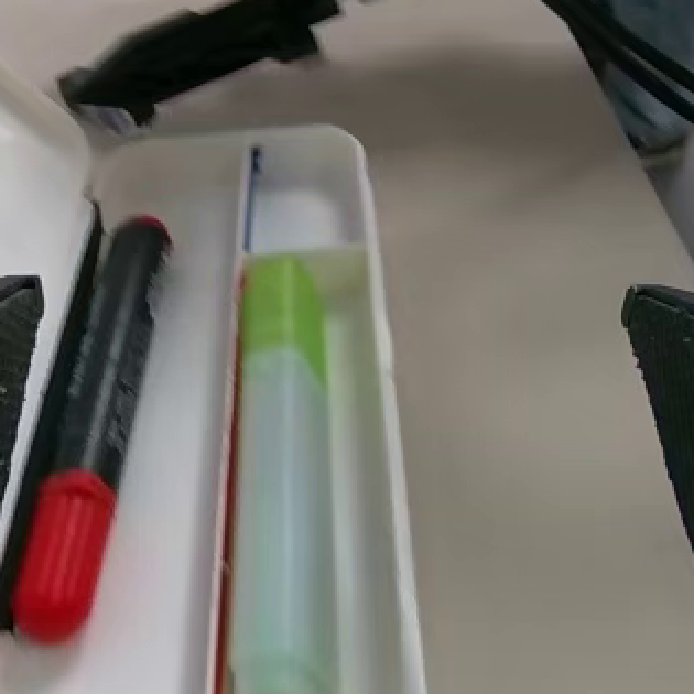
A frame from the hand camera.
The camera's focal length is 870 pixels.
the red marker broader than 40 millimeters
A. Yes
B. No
B.
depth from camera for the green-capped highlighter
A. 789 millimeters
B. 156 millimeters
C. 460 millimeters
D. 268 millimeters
B.
